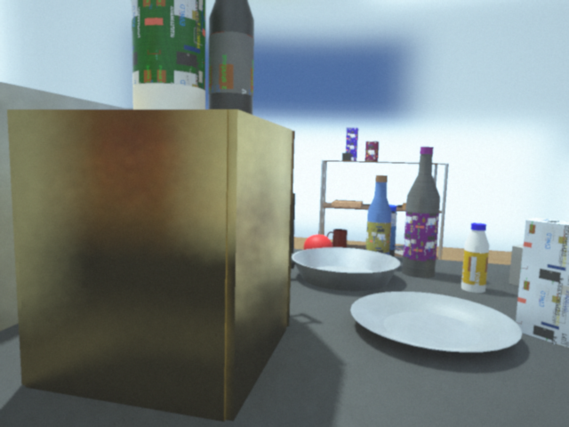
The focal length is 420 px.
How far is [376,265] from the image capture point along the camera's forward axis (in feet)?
3.322

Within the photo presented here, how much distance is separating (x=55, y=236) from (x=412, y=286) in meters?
0.711

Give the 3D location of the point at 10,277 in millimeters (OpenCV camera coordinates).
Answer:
(-412, 97, 637)

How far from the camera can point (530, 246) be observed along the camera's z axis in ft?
2.142

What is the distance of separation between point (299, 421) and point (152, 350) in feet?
0.543

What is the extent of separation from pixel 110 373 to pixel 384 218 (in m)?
0.746

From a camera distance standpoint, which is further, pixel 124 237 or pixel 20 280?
pixel 20 280

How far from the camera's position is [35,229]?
449 mm

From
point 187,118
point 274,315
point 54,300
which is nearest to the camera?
point 187,118

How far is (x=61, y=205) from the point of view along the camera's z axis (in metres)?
0.438

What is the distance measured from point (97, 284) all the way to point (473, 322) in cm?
57.2

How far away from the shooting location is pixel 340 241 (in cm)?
242.7

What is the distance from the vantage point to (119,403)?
450 mm

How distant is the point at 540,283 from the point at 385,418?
0.368m

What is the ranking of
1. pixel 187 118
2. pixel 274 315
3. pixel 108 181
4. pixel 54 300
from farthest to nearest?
pixel 274 315, pixel 54 300, pixel 108 181, pixel 187 118

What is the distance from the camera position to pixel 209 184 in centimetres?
39.8

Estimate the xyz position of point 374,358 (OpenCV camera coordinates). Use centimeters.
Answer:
(12.1, 19.5, 56.9)

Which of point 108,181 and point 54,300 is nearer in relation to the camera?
point 108,181

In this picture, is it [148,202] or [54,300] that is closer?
[148,202]

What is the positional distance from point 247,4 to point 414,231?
0.632 m

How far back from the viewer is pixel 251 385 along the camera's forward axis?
0.481 metres

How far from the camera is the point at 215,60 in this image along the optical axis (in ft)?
1.788

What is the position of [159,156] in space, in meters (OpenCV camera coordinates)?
(-0.120, -0.055, 0.406)
